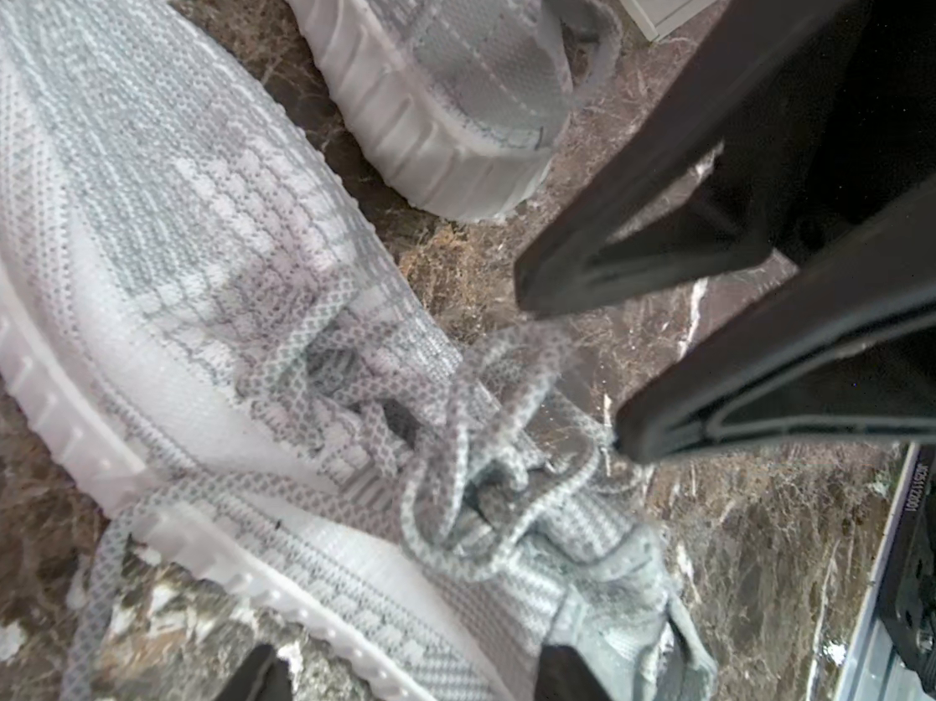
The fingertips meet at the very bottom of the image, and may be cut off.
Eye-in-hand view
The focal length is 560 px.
fingertip-to-shoe seen at (234, 372) lateral offset ... 41 mm left
the shoe seen at (234, 372) vert. offset from the gripper axis, wrist cam ... 27 mm up
fingertip distance (the ribbed sole seen at (452, 173)) ... 129 mm
